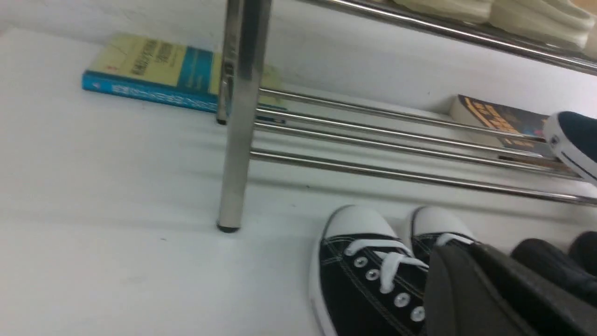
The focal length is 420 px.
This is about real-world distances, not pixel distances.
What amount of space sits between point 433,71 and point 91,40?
62.1 centimetres

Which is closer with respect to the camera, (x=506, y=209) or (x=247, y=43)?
(x=247, y=43)

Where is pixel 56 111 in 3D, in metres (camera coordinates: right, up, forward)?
(-0.289, 0.073, 0.501)

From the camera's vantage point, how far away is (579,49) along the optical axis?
41.0 centimetres

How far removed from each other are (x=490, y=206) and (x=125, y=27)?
63.5 centimetres

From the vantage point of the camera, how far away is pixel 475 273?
99 mm

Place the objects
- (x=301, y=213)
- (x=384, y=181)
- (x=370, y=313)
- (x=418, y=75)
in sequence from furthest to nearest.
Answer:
(x=418, y=75)
(x=384, y=181)
(x=301, y=213)
(x=370, y=313)

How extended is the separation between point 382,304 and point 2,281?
27.0cm

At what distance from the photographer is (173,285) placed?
1.092 feet

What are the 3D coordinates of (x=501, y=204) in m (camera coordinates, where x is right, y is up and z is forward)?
(0.279, -0.043, 0.588)

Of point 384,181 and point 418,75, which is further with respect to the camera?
point 418,75

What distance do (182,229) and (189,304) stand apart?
86mm

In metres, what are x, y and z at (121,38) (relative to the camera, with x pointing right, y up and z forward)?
(-0.291, 0.219, 0.687)

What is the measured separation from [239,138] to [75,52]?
1.469 ft

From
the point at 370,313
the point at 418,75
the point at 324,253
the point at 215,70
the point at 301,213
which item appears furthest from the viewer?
the point at 418,75

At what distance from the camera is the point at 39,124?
1.547 feet

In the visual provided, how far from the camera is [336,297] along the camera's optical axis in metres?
0.323

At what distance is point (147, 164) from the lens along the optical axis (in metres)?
0.459

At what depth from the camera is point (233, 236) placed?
398mm

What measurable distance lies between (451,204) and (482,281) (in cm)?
48.1

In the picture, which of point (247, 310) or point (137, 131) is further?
point (137, 131)

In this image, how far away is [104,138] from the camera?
0.480 m

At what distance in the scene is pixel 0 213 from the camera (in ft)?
1.157
